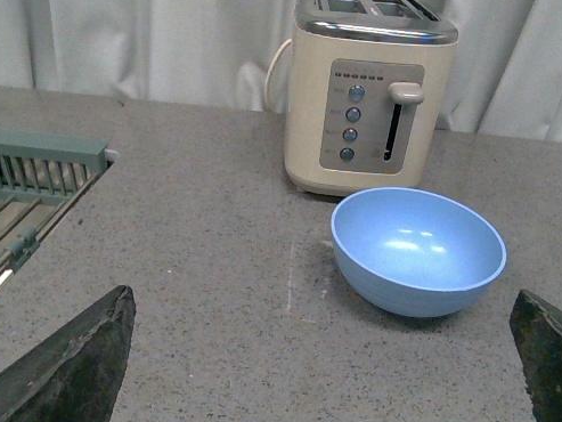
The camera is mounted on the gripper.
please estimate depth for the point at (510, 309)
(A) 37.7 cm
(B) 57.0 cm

(A)

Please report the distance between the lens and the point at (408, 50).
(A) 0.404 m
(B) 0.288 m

(A)

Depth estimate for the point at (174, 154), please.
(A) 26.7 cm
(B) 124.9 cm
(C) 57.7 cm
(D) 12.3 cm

(C)

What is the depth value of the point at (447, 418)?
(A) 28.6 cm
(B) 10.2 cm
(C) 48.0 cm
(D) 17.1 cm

(A)

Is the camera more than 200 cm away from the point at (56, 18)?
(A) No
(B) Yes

(A)

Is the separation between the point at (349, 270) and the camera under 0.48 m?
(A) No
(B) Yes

(B)

